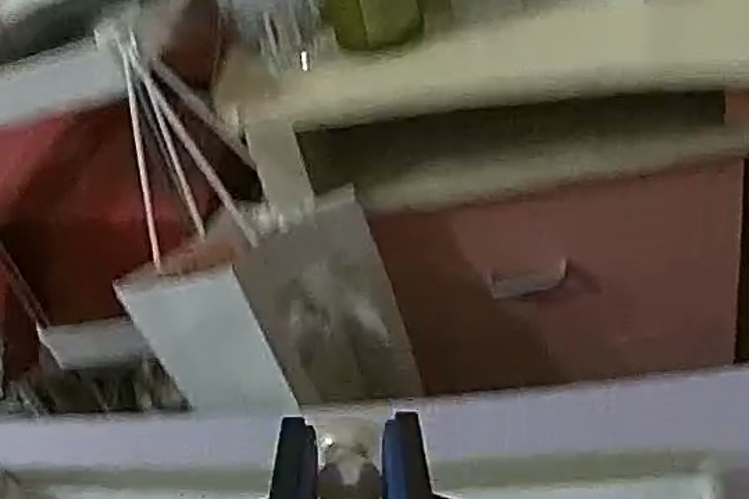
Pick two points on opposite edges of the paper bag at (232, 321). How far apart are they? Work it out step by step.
True span: about 19.8 cm
Opposite edges: (145, 339), (391, 291)
Span in pixels = sqrt((391 - 145)^2 + (339 - 291)^2) = 251 px
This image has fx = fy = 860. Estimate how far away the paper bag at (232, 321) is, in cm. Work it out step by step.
Depth = focal length * true span / span in pixels = 860 * 19.8 / 251 = 67.8 cm
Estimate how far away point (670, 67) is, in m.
0.55
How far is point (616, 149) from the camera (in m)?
0.64
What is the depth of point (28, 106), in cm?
59.7
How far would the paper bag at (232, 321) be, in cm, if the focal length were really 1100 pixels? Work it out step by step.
Depth = focal length * true span / span in pixels = 1100 * 19.8 / 251 = 86.8 cm
